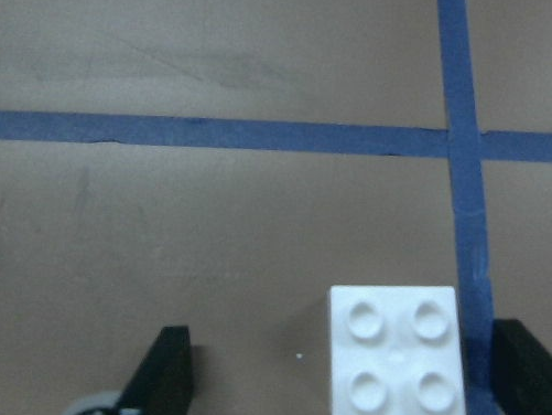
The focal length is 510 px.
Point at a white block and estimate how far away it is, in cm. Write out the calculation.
Location: (396, 341)
Endpoints: (332, 352), (460, 352)
Size in pixels = 460 - 332 = 128 px
True size ≈ 3.2 cm
Depth = focal length × true size / size in pixels = 510 × 3.2 / 128 = 12.8 cm
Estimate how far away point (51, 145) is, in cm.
16.5
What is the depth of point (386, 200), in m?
0.16
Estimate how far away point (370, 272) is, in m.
0.15
